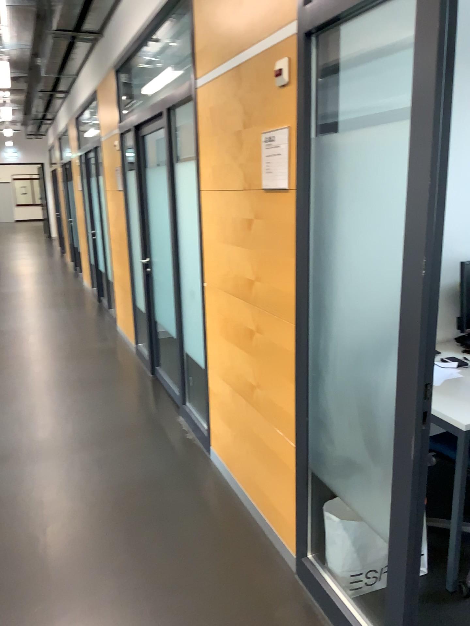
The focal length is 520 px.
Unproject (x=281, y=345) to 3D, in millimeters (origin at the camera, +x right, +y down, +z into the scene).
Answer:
(195, 159, 2129)

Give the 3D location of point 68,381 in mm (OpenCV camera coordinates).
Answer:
(-1383, 631, 4348)

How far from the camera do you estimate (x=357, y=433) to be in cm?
169

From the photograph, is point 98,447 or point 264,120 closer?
point 264,120

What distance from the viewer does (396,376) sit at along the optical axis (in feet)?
4.54

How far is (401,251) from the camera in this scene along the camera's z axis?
1296mm

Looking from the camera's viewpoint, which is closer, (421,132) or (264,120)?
(421,132)

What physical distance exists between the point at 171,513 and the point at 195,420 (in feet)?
2.97

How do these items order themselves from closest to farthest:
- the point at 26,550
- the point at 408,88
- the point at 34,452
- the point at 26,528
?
the point at 408,88 → the point at 26,550 → the point at 26,528 → the point at 34,452

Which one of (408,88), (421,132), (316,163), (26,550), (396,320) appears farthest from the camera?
(26,550)

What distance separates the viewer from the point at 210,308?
2611mm

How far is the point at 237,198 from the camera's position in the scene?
2307 millimetres

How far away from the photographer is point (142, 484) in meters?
2.86

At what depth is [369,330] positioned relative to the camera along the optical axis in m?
1.55

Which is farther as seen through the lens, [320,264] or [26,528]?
[26,528]

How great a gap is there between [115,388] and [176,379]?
68 cm

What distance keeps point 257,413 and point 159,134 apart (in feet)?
5.98

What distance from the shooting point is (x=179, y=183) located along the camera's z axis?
2828 millimetres

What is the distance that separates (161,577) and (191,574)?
12 cm

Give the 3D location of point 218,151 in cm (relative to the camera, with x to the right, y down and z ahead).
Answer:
(-7, -69, 233)

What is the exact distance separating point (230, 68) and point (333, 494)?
1792 mm

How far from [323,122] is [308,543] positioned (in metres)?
1.65

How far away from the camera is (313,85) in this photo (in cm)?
174
